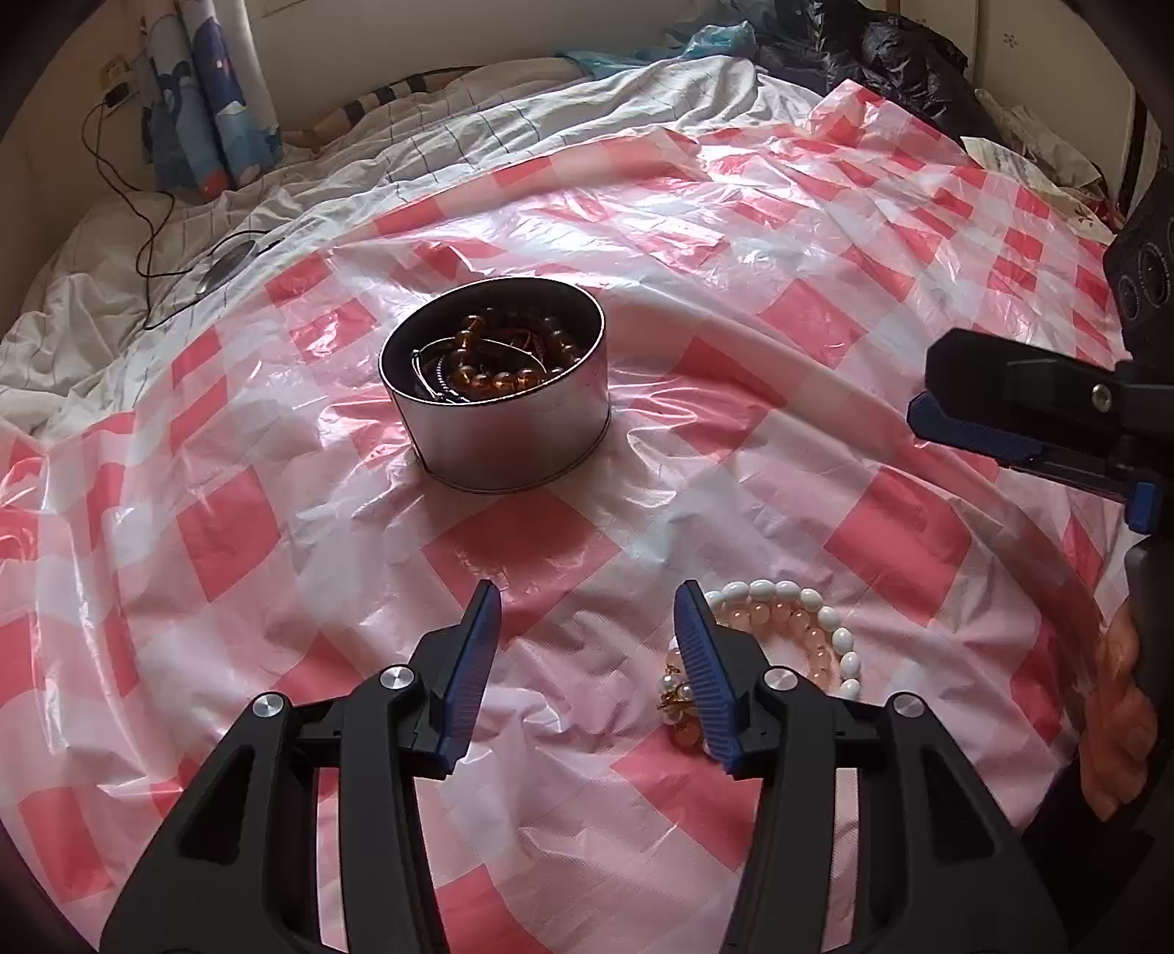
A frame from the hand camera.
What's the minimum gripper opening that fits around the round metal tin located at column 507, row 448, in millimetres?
Approximately 86 millimetres.
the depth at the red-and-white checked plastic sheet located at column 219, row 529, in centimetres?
Approximately 17.4 centimetres.
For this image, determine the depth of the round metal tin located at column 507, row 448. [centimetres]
Approximately 17.1 centimetres.
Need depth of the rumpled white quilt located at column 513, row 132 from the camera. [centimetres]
Approximately 50.6 centimetres.
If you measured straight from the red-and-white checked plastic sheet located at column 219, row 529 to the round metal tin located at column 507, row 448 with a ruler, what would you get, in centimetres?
Approximately 16.0 centimetres.
